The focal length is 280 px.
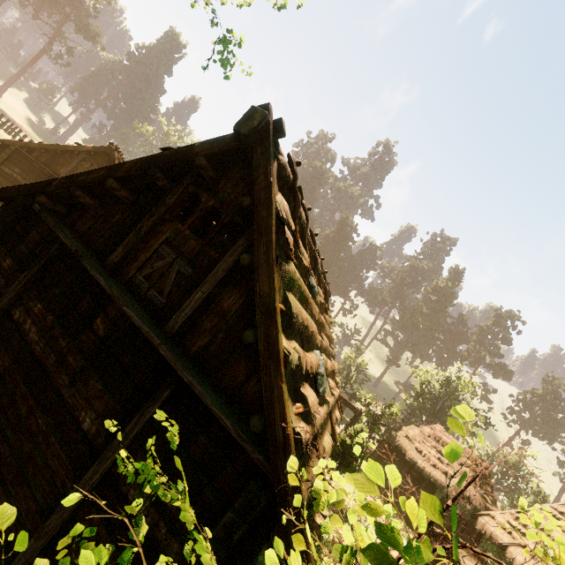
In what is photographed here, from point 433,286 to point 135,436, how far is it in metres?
69.5

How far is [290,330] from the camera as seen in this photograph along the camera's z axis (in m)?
4.88

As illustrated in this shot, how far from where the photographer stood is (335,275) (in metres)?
60.8

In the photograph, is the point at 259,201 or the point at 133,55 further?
the point at 133,55

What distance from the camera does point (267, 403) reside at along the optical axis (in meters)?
3.74

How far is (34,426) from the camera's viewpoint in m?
4.71

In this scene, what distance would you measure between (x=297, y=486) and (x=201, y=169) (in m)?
5.32

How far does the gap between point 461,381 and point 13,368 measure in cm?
3956

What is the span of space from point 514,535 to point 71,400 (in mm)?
21959

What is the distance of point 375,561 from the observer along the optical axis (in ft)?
4.02

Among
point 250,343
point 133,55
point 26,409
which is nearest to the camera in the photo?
point 250,343

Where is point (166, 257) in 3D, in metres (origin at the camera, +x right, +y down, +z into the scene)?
(-2.30, -0.50, 5.61)

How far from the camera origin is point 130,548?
207cm

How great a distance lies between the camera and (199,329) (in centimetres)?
491

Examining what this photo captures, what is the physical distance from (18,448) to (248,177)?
20.3 feet

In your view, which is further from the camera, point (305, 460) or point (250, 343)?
point (305, 460)

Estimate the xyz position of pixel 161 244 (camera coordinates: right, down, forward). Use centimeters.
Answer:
(-245, -76, 570)

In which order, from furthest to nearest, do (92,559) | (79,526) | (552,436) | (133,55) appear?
1. (133,55)
2. (552,436)
3. (79,526)
4. (92,559)

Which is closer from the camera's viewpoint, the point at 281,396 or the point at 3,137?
the point at 281,396

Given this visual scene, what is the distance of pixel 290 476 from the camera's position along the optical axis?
1.30 metres

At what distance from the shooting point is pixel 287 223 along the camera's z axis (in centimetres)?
533

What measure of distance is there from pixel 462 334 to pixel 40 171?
7061cm

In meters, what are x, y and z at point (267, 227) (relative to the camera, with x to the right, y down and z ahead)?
(-0.23, -0.89, 4.53)
